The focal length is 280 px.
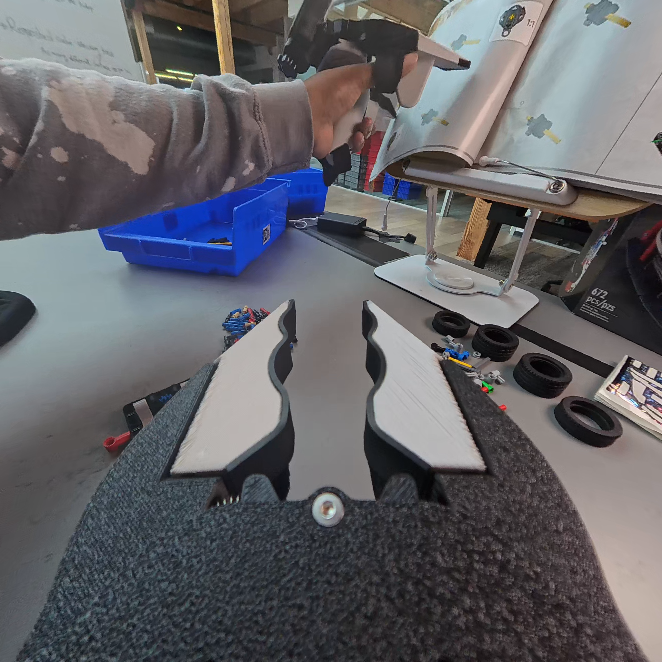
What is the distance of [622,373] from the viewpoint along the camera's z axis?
0.28 meters

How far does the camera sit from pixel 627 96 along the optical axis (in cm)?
24.5

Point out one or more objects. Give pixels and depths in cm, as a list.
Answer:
- grey spotted sleeve (143, 143): 24.5 cm
- white stand (462, 286): 42.9 cm
- blue bin (200, 232): 57.6 cm
- dark box (609, 279): 36.3 cm
- small shiny book (637, 394): 26.0 cm
- grey table (107, 322): 31.7 cm

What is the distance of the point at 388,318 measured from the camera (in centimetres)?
11.8

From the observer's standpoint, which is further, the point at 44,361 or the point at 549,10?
the point at 549,10

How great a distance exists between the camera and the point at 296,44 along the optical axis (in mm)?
288

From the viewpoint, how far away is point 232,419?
0.07 m

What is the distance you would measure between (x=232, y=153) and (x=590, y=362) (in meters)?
0.45

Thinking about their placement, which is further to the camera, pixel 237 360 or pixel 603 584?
pixel 237 360

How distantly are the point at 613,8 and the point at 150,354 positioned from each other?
1.776 feet

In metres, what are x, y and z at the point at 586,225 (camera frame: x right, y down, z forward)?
(1.240, -0.513, 1.347)

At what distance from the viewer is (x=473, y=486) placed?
59 millimetres

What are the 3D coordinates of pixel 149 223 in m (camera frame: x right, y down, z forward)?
(-0.311, -0.184, 0.476)

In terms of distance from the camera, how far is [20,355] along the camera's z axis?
266mm

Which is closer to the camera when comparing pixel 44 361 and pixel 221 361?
pixel 221 361

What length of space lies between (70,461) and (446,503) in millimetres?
246

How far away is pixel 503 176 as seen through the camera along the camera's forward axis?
0.31 m

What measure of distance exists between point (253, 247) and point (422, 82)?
0.31m
